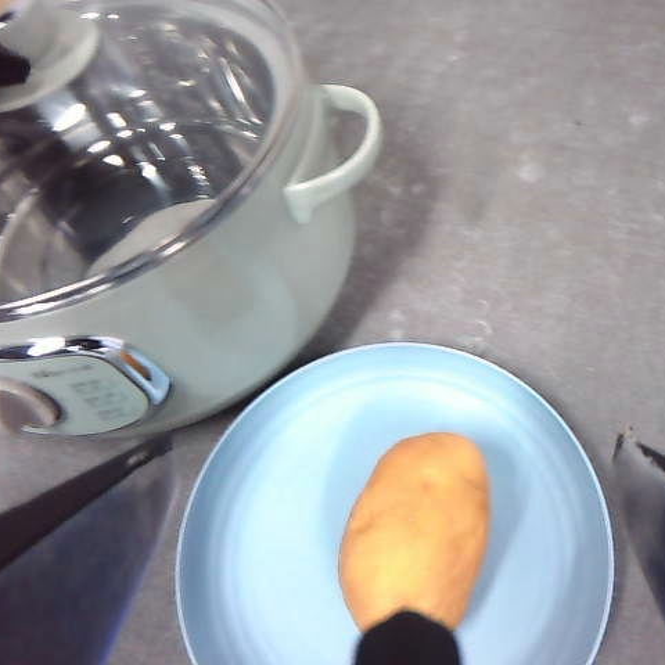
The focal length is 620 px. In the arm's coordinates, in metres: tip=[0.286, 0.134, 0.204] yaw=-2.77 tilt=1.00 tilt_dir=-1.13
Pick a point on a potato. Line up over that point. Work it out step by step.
Potato: pixel (417, 527)
Going straight down, the gripper lands at: (430, 602)
Error right in the image ≈ -0.004 m
Error up in the image ≈ 0.026 m
Image right, in the arm's axes = (cos(yaw), sin(yaw)) = (cos(-2.77), sin(-2.77)) = (-0.932, -0.363)
Image up, in the arm's axes = (-sin(yaw), cos(yaw)) = (0.363, -0.932)
Move = error right × image right + error up × image up = -0.004 × (-0.932, -0.363) + 0.026 × (0.363, -0.932) = (0.013, -0.023) m
Goal = tip + move = (0.286, 0.134) + (0.013, -0.023) = (0.299, 0.111) m
Length of the move = √(0.013² + (-0.023)²) = 0.026 m
Lined up to begin with (within 0.02 m)? 0.026 ≥ 0.02, so no
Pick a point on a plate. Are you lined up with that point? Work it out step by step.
Plate: pixel (275, 499)
Going straight down, the gripper lands at: (430, 602)
Error right in the image ≈ -0.082 m
Error up in the image ≈ 0.061 m
Image right, in the arm's axes = (cos(yaw), sin(yaw)) = (cos(-2.77), sin(-2.77)) = (-0.932, -0.363)
Image up, in the arm's axes = (-sin(yaw), cos(yaw)) = (0.363, -0.932)
Move = error right × image right + error up × image up = -0.082 × (-0.932, -0.363) + 0.061 × (0.363, -0.932) = (0.099, -0.027) m
Goal = tip + move = (0.286, 0.134) + (0.099, -0.027) = (0.385, 0.107) m
Length of the move = √(0.099² + (-0.027)²) = 0.103 m
Lined up (within 0.02 m)? 0.103 ≥ 0.02, so no
